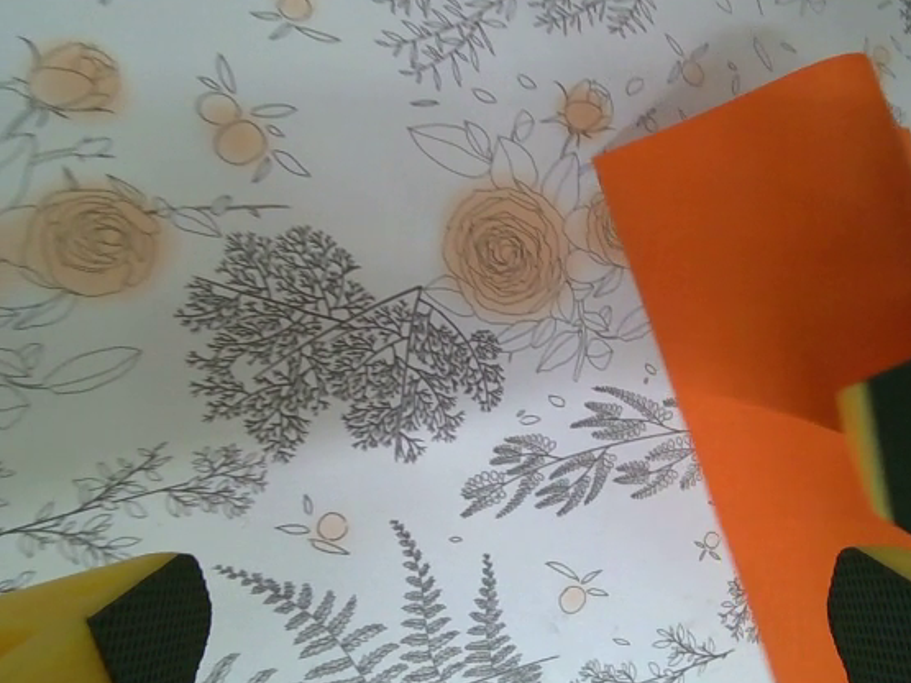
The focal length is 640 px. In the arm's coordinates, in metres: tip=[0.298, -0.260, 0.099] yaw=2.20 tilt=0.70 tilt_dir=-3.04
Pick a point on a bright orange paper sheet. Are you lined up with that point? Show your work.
Bright orange paper sheet: at (773, 227)
Where the gripper would land if lowered straight down: (393, 514)
Offset right in the image ≈ 0.108 m
Offset up in the image ≈ 0.080 m
Image right, in the arm's axes = (cos(yaw), sin(yaw)) = (cos(2.20), sin(2.20)) = (-0.589, 0.808)
Image up, in the arm's axes = (-sin(yaw), cos(yaw)) = (-0.808, -0.589)
Move = offset right × image right + offset up × image up = 0.108 × (-0.589, 0.808) + 0.080 × (-0.808, -0.589) = (-0.128, 0.040) m
New position = tip + move = (0.298, -0.260) + (-0.128, 0.040) = (0.170, -0.220) m
Length of the move = √((-0.128)² + 0.040²) = 0.134 m
Lined up (within 0.02 m)? 0.134 ≥ 0.02, so no
